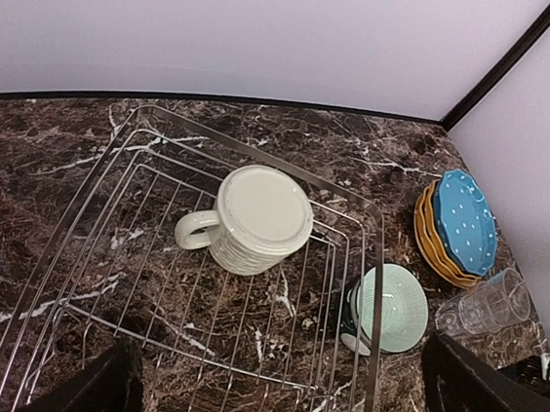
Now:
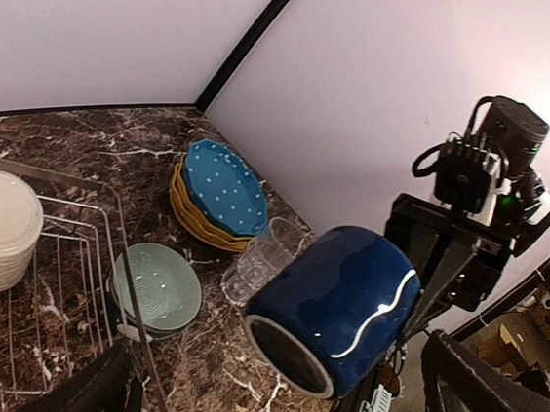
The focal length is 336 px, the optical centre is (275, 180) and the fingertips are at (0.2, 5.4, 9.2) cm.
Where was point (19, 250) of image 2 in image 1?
[287, 252]
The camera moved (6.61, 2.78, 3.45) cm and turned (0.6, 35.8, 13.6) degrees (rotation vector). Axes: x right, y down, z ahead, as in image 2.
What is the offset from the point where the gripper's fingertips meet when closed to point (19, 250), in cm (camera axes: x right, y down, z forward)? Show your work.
Match in image 1: (287, 252)
Lens distortion: too large to triangulate
Estimated depth ~ 22.6 cm
Right of the camera ~ -22.0 cm
Down from the camera ~ 6.1 cm
Offset = (right, down, depth) - fingertips = (-22.0, 6.1, 22.6) - (0.2, 5.4, 9.2) = (-22.2, 0.7, 13.4) cm
Would the fingertips close on that exact spot? no
